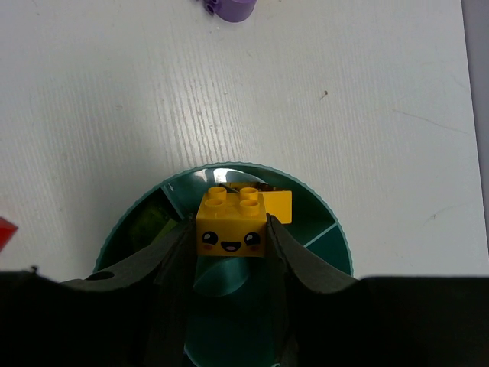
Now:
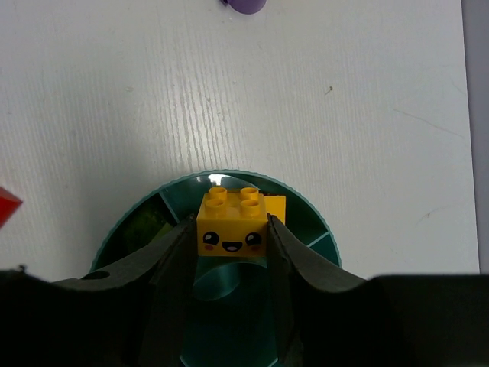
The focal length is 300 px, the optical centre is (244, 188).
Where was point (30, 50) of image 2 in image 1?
[17, 75]
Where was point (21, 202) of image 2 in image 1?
[17, 227]
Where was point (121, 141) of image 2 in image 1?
[113, 160]
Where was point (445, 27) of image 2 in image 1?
[444, 21]
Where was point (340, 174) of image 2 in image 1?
[339, 180]
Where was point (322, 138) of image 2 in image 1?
[318, 145]
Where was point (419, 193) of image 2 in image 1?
[423, 194]
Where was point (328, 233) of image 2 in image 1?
moved
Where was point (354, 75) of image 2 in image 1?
[349, 77]
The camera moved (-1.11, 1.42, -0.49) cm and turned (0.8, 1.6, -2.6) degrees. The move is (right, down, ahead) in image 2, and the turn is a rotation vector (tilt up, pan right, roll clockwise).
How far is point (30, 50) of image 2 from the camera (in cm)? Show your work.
Same point in image 1: (17, 75)
Lens distortion: small
With the camera's turn undone = (17, 75) rotated by (-0.8, -1.6, 2.6) degrees = (10, 67)
Disparity in x = 10 - 30 = -20 px
Pixels from centre = 10 - 244 = -234 px
Depth = (focal length * move right - pixels from centre * move ahead) / disparity = (300 * (-1.11) - (-234) * (-0.49)) / (-20) = (-333 - 114.66) / (-20) = -447.66 / (-20) = 22.4 cm
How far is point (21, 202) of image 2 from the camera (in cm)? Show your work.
Same point in image 1: (17, 227)
Lens distortion: small
With the camera's turn undone = (17, 227) rotated by (-0.8, -1.6, 2.6) degrees = (1, 221)
Disparity in x = 1 - 21 = -20 px
Pixels from centre = 1 - 244 = -243 px
Depth = (focal length * move right - pixels from centre * move ahead) / disparity = (300 * (-1.11) - (-243) * (-0.49)) / (-20) = (-333 - 119.07) / (-20) = -452.07 / (-20) = 22.6 cm
